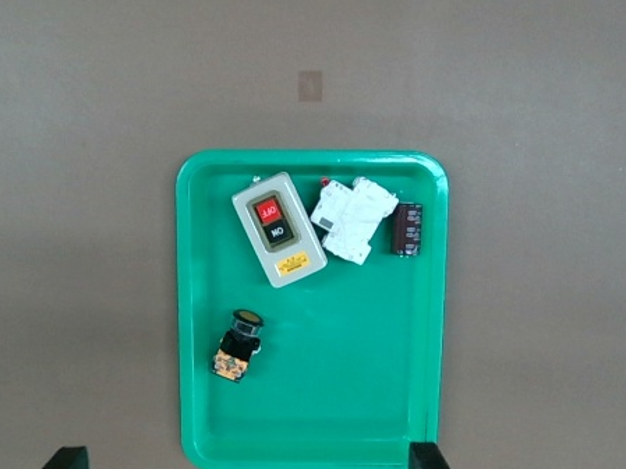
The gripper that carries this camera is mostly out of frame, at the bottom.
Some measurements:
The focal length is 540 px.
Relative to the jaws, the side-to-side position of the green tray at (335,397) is six centimetres right.
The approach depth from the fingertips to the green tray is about forty centimetres.
